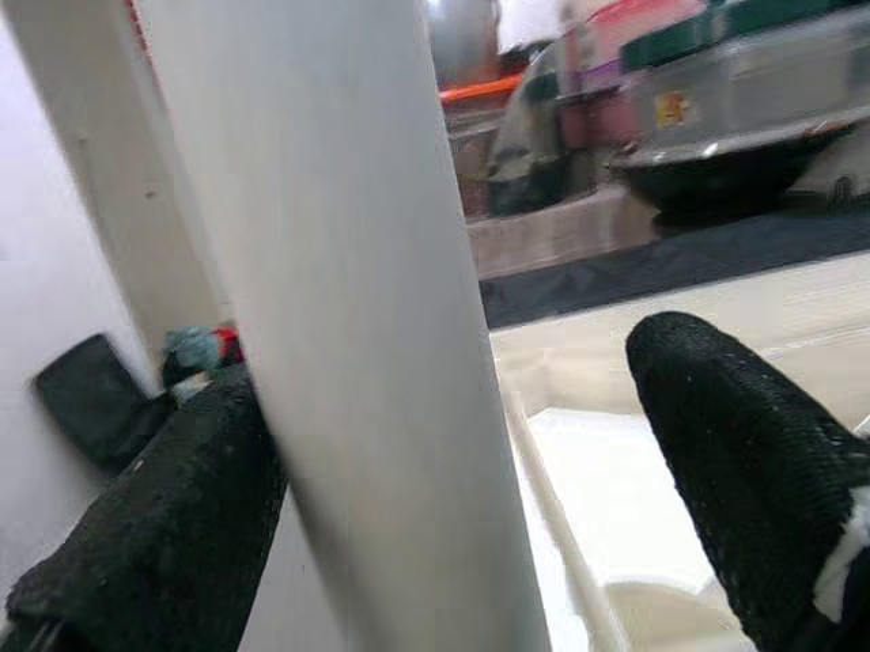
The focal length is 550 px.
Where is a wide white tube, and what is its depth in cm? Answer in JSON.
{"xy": [303, 102], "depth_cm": 6.4}
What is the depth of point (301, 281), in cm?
6.9
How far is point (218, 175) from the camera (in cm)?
7.1
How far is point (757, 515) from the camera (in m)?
0.066
